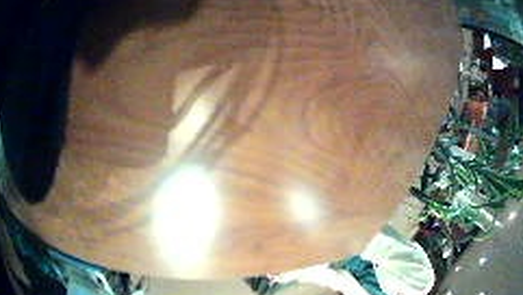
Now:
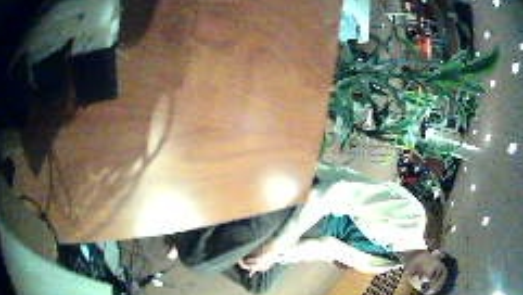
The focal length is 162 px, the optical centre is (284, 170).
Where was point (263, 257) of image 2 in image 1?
[287, 272]
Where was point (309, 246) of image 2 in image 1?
[324, 273]
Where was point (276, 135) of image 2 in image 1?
[373, 214]
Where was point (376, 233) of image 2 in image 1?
[388, 283]
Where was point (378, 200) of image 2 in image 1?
[402, 259]
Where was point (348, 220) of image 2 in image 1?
[369, 264]
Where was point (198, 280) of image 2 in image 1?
hidden
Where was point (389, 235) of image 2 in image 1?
[398, 289]
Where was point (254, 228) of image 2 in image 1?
hidden
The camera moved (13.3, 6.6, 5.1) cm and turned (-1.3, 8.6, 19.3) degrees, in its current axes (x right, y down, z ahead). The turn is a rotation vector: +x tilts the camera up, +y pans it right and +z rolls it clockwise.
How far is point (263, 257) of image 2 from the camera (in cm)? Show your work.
Match in image 1: (287, 272)
Lens distortion: too large to triangulate
Depth by eye ≈ 52.9 cm
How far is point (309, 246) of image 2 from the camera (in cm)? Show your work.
Match in image 1: (324, 273)
Lens distortion: too large to triangulate
Depth by eye ≈ 68.4 cm
